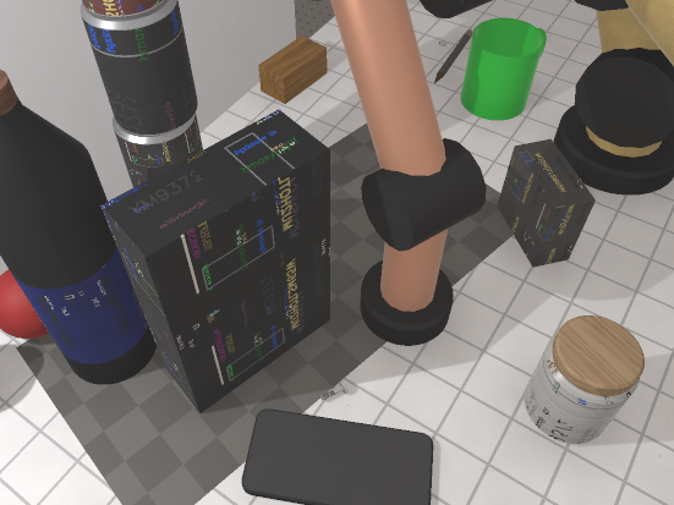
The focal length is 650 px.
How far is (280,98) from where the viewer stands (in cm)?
85.0

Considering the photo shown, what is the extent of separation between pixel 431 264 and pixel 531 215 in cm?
16.3

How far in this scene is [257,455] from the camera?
55.0cm

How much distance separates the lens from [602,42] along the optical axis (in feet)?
2.23

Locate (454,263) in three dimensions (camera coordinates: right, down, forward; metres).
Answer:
(0.122, 0.011, 0.690)

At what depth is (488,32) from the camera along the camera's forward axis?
0.82 meters

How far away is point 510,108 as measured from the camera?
0.82m

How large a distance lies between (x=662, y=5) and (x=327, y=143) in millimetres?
382

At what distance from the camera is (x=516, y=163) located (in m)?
0.67

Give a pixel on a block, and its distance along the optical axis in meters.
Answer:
[292,69], 0.831 meters

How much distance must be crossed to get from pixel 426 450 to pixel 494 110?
1.478 ft

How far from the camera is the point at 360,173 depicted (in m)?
0.77

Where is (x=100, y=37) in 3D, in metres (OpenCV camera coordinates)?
(-0.176, -0.160, 0.468)

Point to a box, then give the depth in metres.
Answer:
(230, 253), 0.461 metres

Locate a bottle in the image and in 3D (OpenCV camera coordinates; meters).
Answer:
(53,231), at (-0.195, -0.014, 0.433)

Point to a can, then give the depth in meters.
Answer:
(144, 67), 0.487 meters

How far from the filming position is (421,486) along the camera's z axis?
21.18 inches
